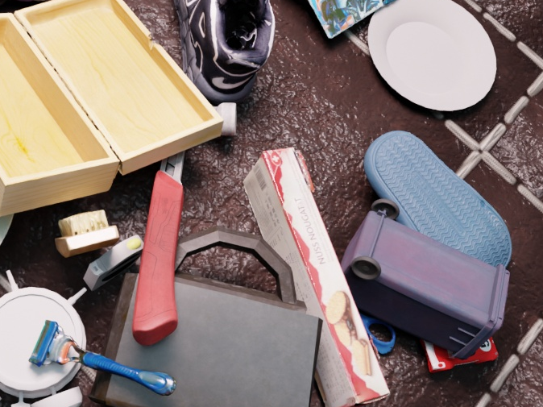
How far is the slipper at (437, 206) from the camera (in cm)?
84.0
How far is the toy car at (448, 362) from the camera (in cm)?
80.4
